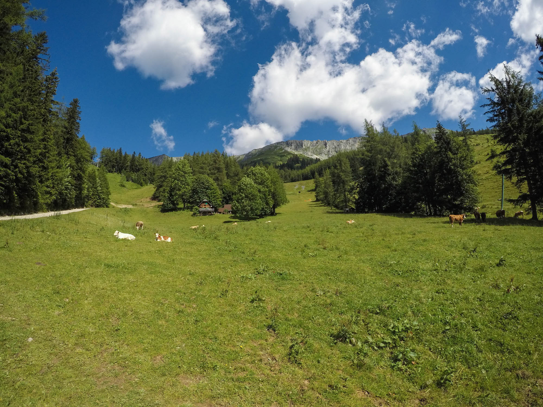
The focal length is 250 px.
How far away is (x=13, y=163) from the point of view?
93.8 ft

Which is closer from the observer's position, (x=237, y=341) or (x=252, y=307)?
(x=237, y=341)

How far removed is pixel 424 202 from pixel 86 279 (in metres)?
50.4

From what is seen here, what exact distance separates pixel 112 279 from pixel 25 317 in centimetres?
391

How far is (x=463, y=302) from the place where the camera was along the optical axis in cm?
1068

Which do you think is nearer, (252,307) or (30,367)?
(30,367)

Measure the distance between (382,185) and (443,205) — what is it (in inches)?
602

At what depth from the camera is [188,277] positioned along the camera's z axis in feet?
49.1

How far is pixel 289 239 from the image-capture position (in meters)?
24.7

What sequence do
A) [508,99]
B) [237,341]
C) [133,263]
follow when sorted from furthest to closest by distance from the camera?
[508,99] → [133,263] → [237,341]

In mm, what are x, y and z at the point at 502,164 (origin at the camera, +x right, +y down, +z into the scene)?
(28611, -4895, 30875)

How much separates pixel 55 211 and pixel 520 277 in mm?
51768

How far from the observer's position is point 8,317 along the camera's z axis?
30.6 ft

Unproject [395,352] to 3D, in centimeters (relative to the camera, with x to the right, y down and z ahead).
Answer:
(427, 512, 855)

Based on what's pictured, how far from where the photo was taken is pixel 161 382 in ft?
24.6

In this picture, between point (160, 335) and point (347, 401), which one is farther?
point (160, 335)

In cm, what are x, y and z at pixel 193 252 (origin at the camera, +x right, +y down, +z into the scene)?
(-635, 400, 2033)

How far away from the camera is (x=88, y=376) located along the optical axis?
24.7 feet

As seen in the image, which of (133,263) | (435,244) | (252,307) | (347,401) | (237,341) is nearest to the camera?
(347,401)

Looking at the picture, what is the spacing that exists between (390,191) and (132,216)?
63.1 metres

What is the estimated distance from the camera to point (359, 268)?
15.6 metres

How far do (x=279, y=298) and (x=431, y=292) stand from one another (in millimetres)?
7279

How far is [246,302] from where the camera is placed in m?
12.3
